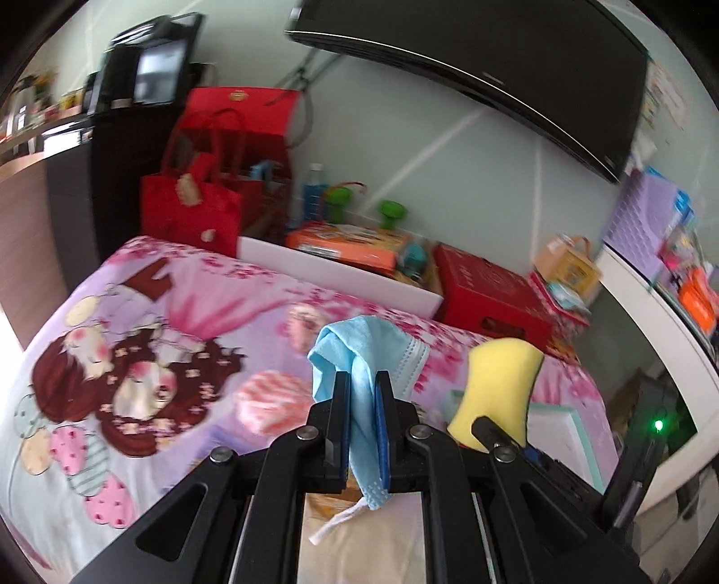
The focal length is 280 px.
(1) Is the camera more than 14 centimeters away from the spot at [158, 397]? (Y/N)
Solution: Y
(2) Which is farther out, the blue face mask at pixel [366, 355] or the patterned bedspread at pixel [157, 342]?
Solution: patterned bedspread
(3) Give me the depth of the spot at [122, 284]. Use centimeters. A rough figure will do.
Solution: 32
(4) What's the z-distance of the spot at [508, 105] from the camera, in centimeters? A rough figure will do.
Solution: 40
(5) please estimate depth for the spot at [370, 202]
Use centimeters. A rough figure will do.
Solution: 73
